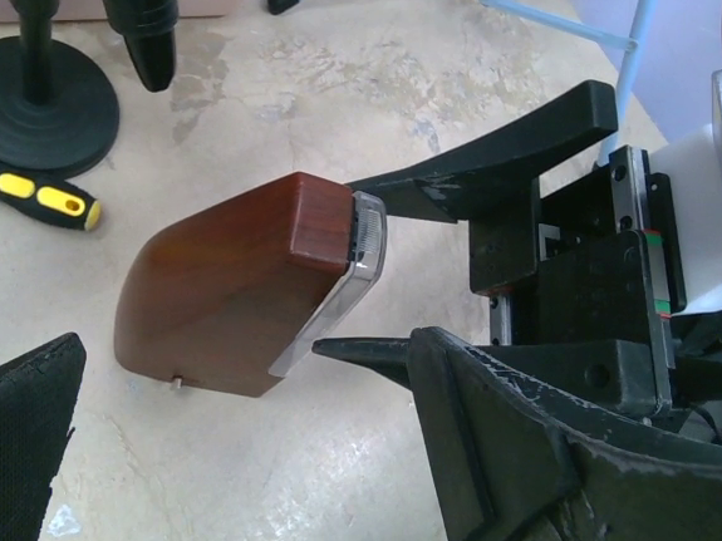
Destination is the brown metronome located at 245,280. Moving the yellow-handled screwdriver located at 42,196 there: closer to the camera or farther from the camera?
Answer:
Closer.
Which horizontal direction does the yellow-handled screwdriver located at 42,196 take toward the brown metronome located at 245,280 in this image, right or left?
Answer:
Right.
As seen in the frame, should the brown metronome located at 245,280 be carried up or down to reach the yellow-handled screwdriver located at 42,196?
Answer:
Up.
